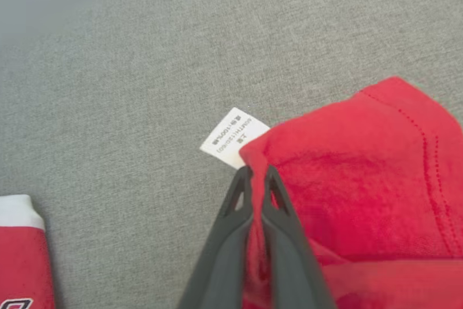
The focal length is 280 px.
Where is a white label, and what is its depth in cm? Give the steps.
Position in the image: (239, 128)
Endpoints: (219, 159), (250, 115)
Size in the image = √((250 − 219)² + (159 − 115)²) = 54 px
True size ≈ 3.2 cm
Distance = focal length × true size ÷ size in the image = 280 × 3.2 ÷ 54 = 16.6 cm
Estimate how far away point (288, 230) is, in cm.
7.6
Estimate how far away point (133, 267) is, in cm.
16.3
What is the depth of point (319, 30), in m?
0.178
